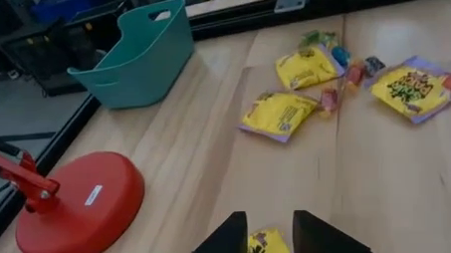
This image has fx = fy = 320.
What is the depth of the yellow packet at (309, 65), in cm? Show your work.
Actual span ~ 7.2 cm
Opposite edges: (279, 75), (333, 58)
Apparent span = sqrt((333 - 279)**2 + (75 - 58)**2) = 57 px
Distance from the camera = focal length * actual span / apparent span = 320 * 7.2 / 57 = 40.4 cm
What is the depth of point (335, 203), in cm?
28.0
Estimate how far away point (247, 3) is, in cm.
59.3
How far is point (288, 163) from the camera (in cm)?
32.8
